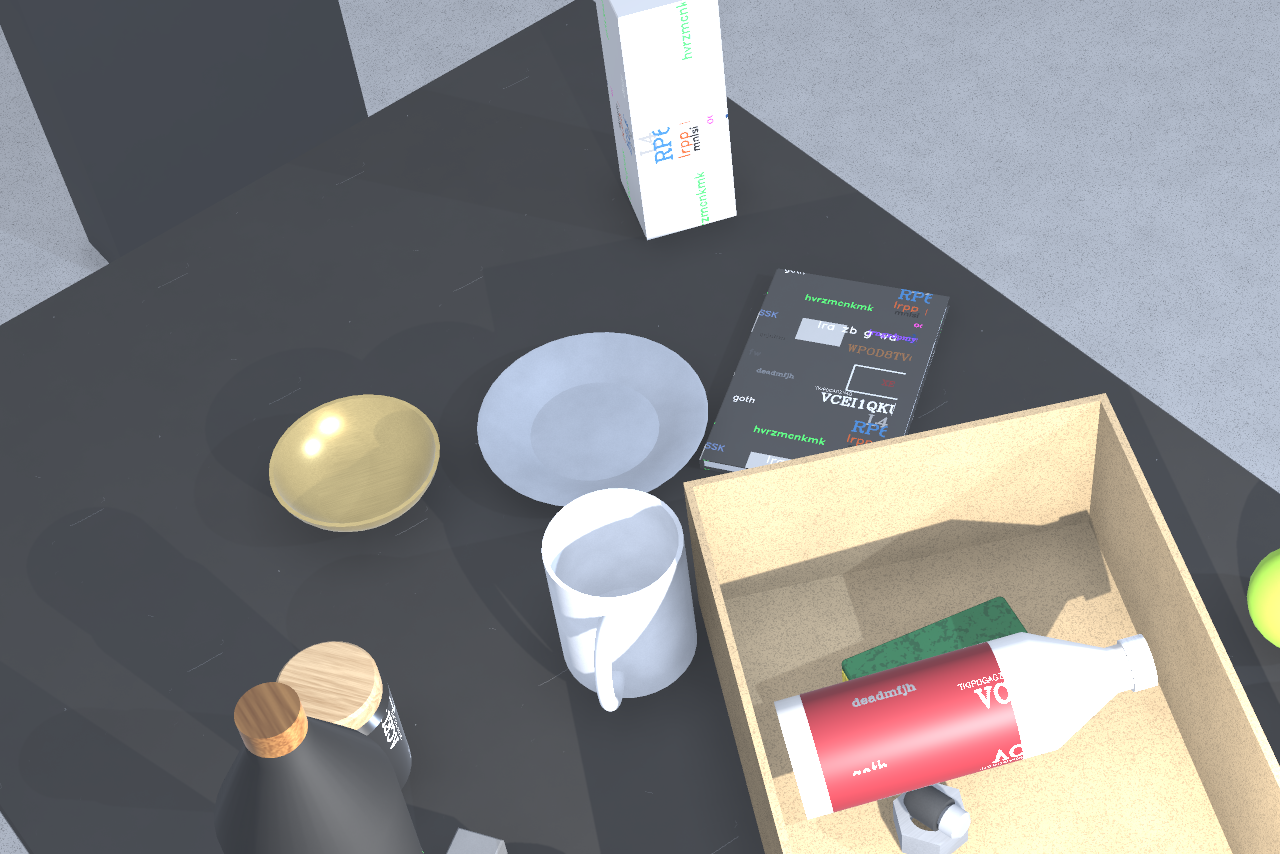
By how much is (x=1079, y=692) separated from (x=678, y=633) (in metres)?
0.25

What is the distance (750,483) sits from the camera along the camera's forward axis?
1249 mm

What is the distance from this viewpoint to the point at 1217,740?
3.813ft

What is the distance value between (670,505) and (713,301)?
18.9 cm

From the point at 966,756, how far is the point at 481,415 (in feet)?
1.47

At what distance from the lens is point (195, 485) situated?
1.44 metres

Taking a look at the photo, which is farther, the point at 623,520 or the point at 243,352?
the point at 243,352

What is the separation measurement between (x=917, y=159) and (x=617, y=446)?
165.6 cm

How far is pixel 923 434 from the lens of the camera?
4.103ft

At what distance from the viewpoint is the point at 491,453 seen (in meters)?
1.41

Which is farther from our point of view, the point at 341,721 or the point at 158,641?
the point at 158,641

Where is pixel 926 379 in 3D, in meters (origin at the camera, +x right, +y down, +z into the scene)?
(0.197, -0.033, 1.439)

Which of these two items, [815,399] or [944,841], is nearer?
[944,841]

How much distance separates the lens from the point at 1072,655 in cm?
115.5

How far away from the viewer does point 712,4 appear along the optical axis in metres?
1.42

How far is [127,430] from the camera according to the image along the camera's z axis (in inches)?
58.37

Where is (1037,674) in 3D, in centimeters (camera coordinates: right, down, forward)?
(21.7, 13.5, 114.1)
